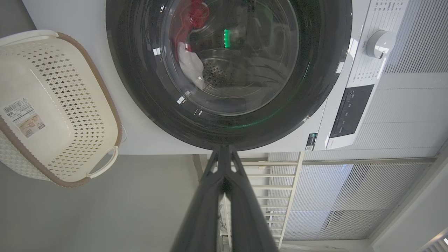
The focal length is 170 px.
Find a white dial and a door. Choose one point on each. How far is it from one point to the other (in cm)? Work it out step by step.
White dial: at (379, 42), depth ≈ 32.2 cm
Door: at (140, 88), depth ≈ 37.8 cm
Difference in the image plane ≈ 50.1 cm
Depth difference = 37.8 − 32.2 = 5.6 cm
Straight-line distance = √(difference in the image plane² + depth difference²) = √(50.1² + 5.6²) = 50.4 cm
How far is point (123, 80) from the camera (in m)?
0.378
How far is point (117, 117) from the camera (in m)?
0.472
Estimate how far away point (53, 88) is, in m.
0.410
